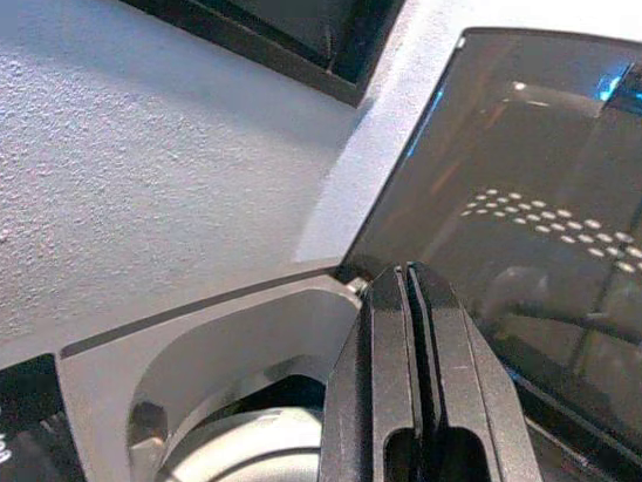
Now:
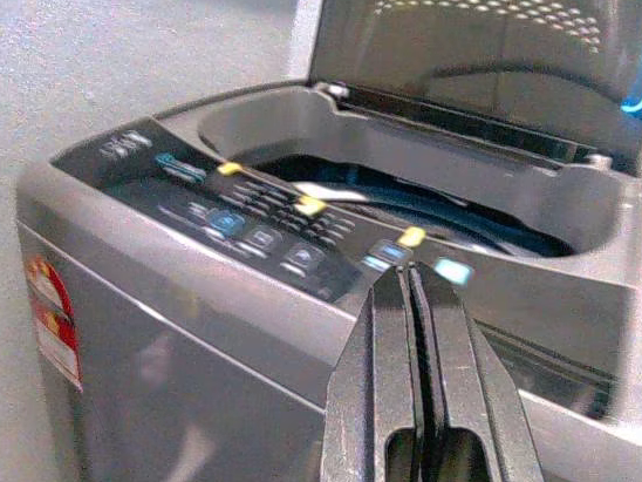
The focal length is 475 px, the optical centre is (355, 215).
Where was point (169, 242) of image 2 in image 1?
out of view
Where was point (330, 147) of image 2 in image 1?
hidden
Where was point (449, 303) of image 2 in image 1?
on the gripper
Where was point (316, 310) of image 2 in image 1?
out of view
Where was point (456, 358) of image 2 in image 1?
on the gripper
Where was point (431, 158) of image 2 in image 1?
hidden
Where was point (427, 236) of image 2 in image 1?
out of view
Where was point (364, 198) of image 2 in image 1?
hidden
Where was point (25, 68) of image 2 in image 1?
out of view
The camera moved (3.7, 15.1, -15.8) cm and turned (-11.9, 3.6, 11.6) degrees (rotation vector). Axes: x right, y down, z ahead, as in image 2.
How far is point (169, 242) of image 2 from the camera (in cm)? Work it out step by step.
Match in image 1: out of view, so can't triangulate
Estimated depth: about 27.6 cm
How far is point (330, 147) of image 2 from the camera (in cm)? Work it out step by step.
Match in image 1: hidden, so can't triangulate
Estimated depth: about 61.2 cm
